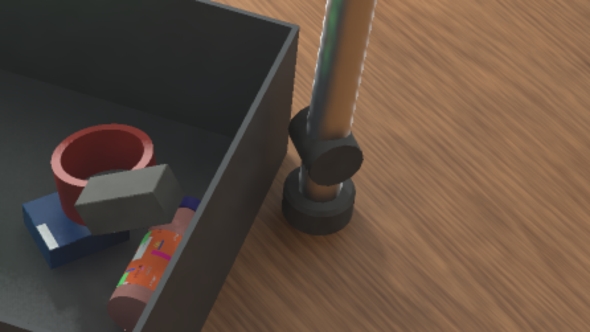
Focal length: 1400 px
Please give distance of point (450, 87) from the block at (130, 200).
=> It's about 1.5 feet.
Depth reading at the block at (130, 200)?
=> Around 3.9 feet.
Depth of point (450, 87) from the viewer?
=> The depth is 4.9 feet.
